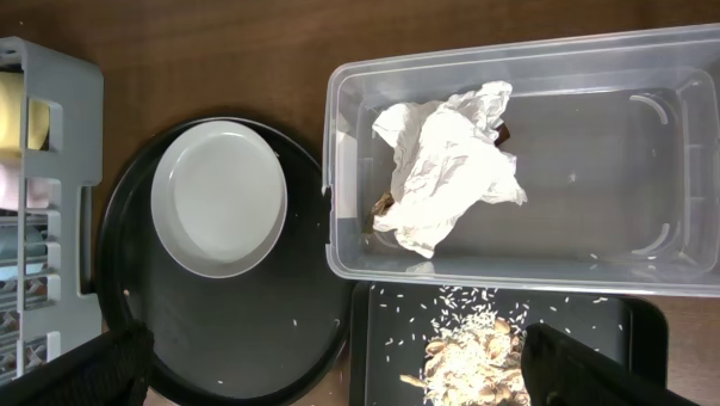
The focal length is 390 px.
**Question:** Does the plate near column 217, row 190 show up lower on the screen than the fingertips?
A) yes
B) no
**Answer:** B

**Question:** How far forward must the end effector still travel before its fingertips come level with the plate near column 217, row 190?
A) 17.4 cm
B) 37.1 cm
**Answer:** B

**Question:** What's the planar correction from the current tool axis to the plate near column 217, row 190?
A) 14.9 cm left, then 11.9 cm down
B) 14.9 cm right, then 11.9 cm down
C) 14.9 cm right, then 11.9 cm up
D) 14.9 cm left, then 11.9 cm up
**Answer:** A

